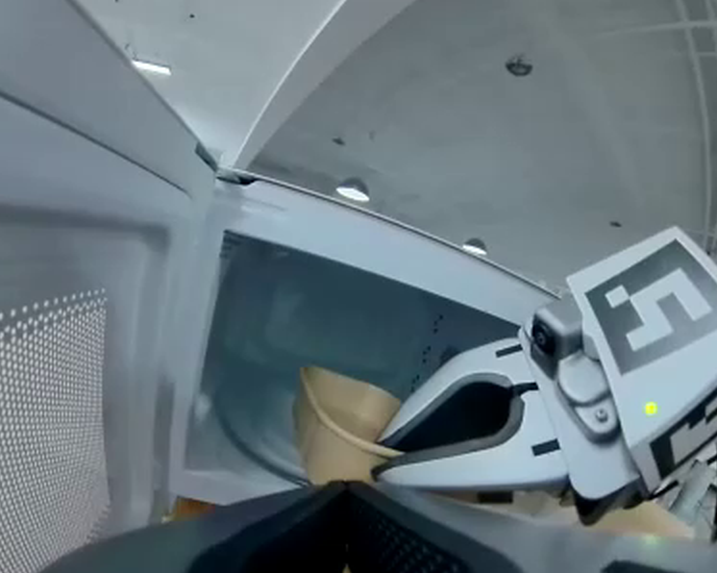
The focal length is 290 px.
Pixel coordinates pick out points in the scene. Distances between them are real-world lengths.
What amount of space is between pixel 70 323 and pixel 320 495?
101 mm

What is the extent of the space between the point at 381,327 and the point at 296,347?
0.138 meters

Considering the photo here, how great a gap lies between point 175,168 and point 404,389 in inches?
16.99

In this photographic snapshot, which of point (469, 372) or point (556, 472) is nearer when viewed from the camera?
point (556, 472)

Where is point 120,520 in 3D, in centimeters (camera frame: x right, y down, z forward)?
(-12.3, 11.6, 9.0)

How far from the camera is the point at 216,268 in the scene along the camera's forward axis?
16.1 centimetres

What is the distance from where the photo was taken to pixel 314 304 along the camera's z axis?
0.436m

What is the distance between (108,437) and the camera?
8.8 centimetres

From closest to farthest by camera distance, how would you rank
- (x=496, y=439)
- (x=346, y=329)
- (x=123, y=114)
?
1. (x=123, y=114)
2. (x=496, y=439)
3. (x=346, y=329)

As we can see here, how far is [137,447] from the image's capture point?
0.363ft

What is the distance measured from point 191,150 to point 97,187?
0.175ft

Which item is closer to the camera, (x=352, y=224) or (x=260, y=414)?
(x=352, y=224)

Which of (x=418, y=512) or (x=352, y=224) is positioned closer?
(x=418, y=512)

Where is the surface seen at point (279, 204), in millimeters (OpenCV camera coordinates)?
(-44, -47, 161)

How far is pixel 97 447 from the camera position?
0.262ft

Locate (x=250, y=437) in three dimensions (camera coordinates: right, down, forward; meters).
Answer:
(-0.095, 0.131, 0.221)

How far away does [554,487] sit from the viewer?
0.326ft

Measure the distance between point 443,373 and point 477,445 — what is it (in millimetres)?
54

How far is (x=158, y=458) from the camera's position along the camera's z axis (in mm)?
135

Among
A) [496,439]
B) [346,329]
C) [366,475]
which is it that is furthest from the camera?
[346,329]

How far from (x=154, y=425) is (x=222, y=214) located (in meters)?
0.126

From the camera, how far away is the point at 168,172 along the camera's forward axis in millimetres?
90

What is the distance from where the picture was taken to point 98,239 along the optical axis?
67 millimetres
